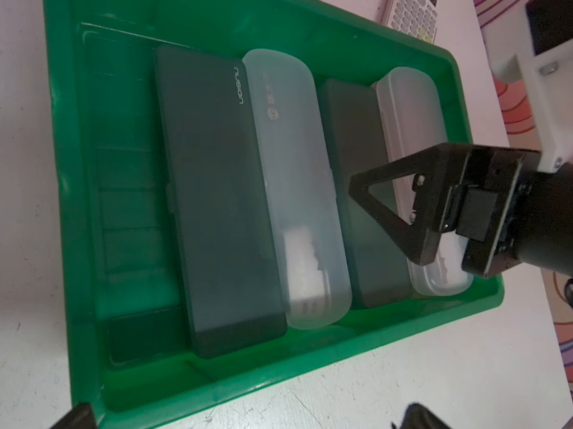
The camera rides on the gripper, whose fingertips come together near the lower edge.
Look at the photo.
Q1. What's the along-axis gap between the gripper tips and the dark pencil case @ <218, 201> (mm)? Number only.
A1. 141

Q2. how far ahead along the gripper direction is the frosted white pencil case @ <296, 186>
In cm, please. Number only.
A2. 18.4

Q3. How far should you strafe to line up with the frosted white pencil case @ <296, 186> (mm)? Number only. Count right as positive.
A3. 41

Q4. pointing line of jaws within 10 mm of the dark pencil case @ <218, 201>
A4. No.

